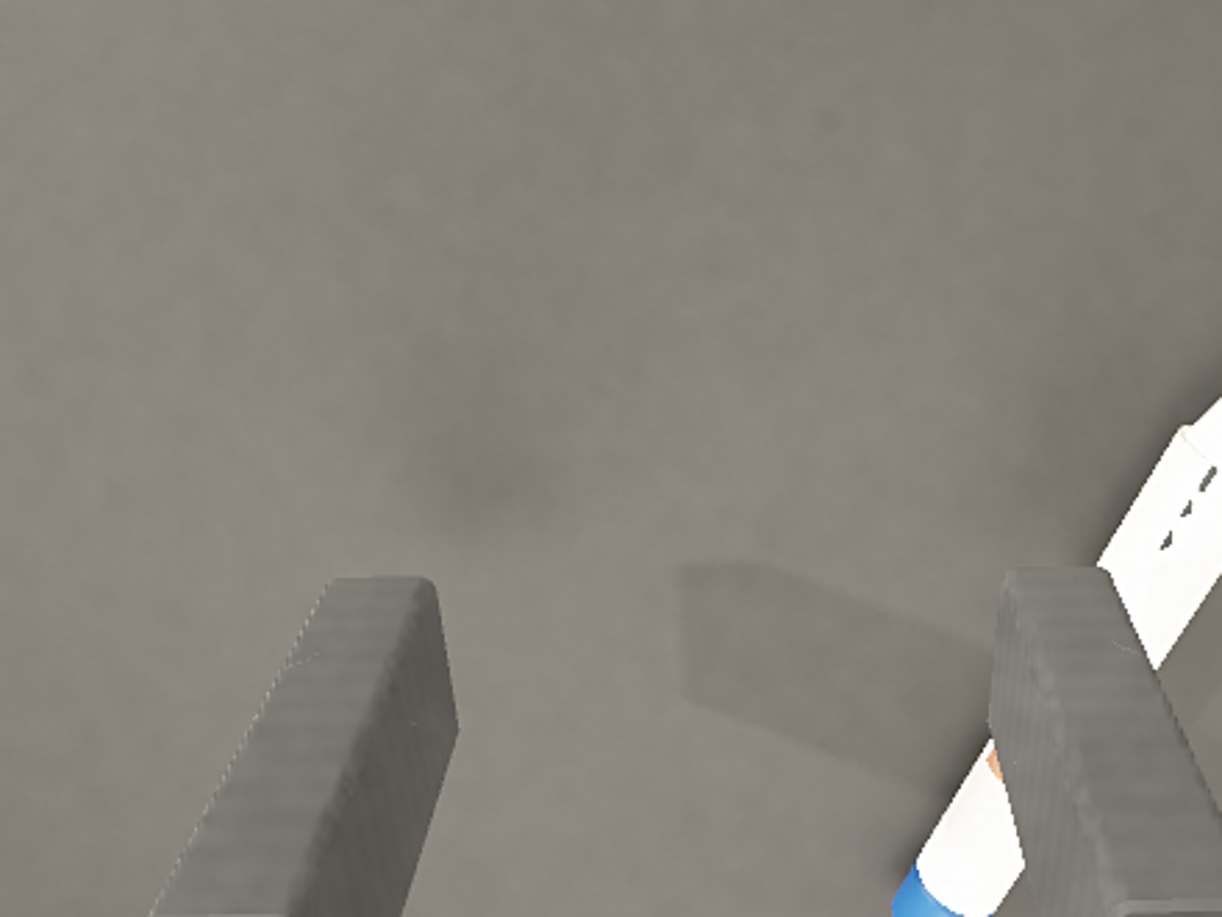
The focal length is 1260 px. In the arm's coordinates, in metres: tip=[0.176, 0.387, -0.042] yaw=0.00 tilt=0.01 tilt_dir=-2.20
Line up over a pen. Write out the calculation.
Pen: at (1159, 593)
Going straight down, the gripper lands at: (726, 524)
Error right in the image: about 0.043 m
Error up in the image: about -0.002 m
Image right, in the arm's axes = (cos(yaw), sin(yaw)) = (cos(0.00), sin(0.00)) = (1.000, 0.000)
Image up, in the arm's axes = (-sin(yaw), cos(yaw)) = (0.000, 1.000)
Move = error right * image right + error up * image up = 0.043 * (1.000, 0.000) + (-0.002) * (0.000, 1.000) = (0.043, -0.002) m
New position = tip + move = (0.176, 0.387) + (0.043, -0.002) = (0.219, 0.385) m
Distance to move = sqrt(0.043^2 + (-0.002)^2) = 0.043 m
Lined up before moving (within 0.02 m)? 0.043 >= 0.02, so no
